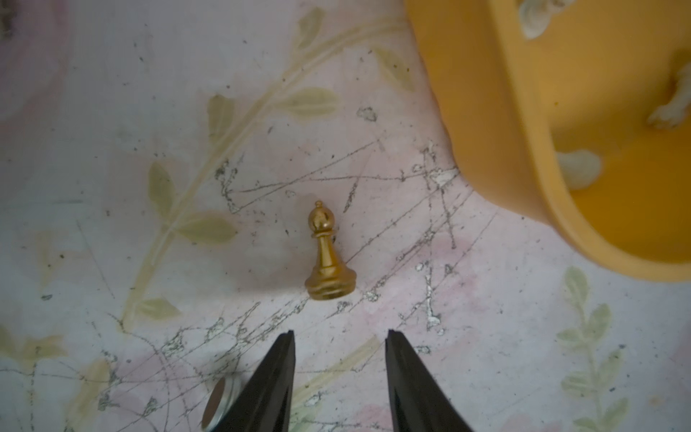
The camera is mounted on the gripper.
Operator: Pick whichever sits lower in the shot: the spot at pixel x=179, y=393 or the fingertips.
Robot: The spot at pixel x=179, y=393.
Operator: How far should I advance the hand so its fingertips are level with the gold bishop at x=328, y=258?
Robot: 3.1 centimeters.
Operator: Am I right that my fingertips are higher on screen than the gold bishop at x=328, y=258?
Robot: No.
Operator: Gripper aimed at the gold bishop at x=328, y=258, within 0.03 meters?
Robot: Yes.
